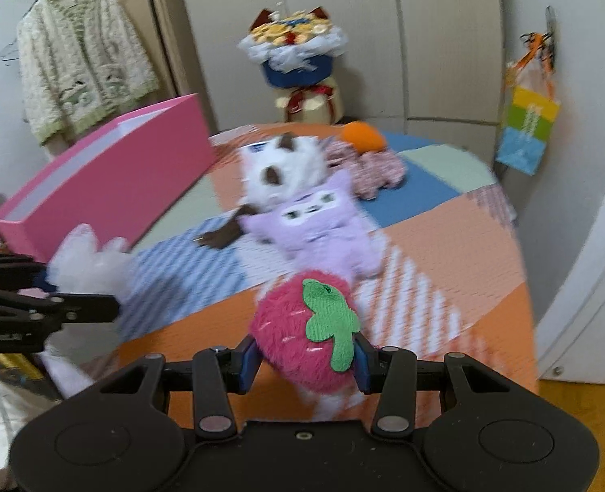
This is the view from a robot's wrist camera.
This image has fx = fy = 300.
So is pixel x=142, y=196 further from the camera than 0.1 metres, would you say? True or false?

true

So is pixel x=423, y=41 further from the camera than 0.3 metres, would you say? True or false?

true

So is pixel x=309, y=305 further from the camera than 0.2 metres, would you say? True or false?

false

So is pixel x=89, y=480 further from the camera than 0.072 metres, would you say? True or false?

false

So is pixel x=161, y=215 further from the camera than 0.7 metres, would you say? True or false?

false

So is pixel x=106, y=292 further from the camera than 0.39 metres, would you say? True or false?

false

